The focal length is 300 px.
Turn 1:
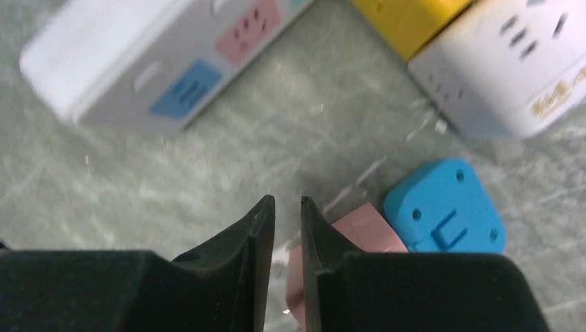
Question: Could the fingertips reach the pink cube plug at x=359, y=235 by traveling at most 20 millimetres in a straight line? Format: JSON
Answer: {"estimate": false}

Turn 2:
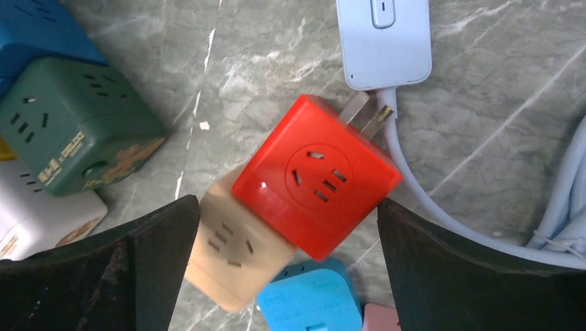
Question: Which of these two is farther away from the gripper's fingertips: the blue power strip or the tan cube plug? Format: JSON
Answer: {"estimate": "blue power strip"}

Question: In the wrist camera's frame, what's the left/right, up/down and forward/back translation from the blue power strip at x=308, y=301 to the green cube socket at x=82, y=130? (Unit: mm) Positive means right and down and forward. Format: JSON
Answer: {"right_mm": -115, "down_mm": -110, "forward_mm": -53}

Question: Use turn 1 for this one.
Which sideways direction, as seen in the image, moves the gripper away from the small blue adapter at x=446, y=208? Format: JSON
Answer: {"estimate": "left"}

